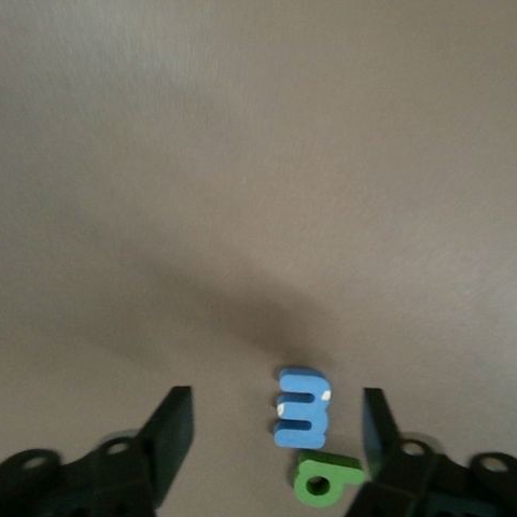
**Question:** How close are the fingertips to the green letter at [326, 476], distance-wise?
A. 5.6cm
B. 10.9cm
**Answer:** A

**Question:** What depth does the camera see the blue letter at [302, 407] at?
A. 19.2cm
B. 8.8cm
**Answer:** A

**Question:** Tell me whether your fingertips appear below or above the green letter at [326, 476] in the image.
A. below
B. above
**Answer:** B

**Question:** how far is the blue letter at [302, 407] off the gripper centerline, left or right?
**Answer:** Right 1.0cm

